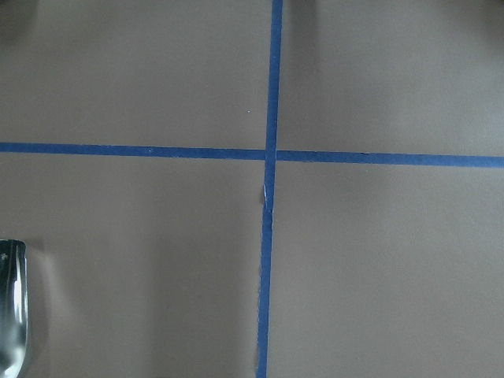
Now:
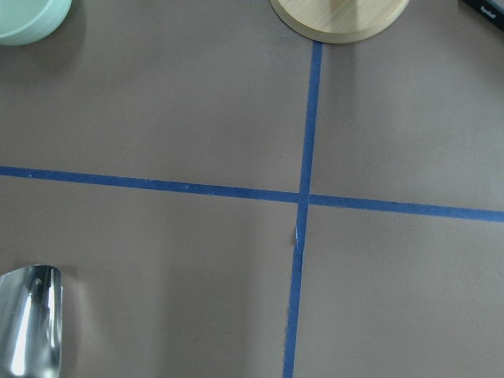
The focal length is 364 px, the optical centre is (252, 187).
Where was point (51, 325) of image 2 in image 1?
[18, 301]
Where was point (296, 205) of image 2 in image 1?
[263, 162]
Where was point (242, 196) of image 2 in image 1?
[208, 156]
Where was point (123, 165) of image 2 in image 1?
[83, 132]
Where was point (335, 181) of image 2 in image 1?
[301, 135]
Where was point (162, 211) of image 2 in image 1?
[126, 177]
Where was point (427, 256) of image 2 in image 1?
[399, 206]
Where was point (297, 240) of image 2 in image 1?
[265, 198]
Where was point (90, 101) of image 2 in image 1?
[46, 69]
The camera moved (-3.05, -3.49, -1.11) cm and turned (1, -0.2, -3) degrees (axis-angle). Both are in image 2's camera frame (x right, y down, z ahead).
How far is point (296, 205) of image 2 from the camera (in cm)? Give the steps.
Same point in image 1: (263, 162)
Lens distortion: small
Without the rotation = (263, 162) rotated by (-1, 0.2, 3) degrees = (265, 169)
Shift in y = 169 - 205 = -36 px
Pixels from centre = 169 - 187 = -18 px
Depth = (focal length * move down - pixels from centre * move ahead) / shift = (364 * (-3.49) - (-18) * (-1.11)) / (-36) = (-1270.36 - 19.98) / (-36) = -1290.34 / (-36) = 35.8 cm
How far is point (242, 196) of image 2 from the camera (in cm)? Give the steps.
Same point in image 1: (208, 156)
Lens distortion: small
Without the rotation = (208, 156) rotated by (-1, 0.2, 3) degrees = (211, 160)
Shift in y = 160 - 196 = -36 px
Pixels from centre = 160 - 187 = -27 px
Depth = (focal length * move down - pixels from centre * move ahead) / shift = (364 * (-3.49) - (-27) * (-1.11)) / (-36) = (-1270.36 - 29.97) / (-36) = -1300.33 / (-36) = 36.1 cm
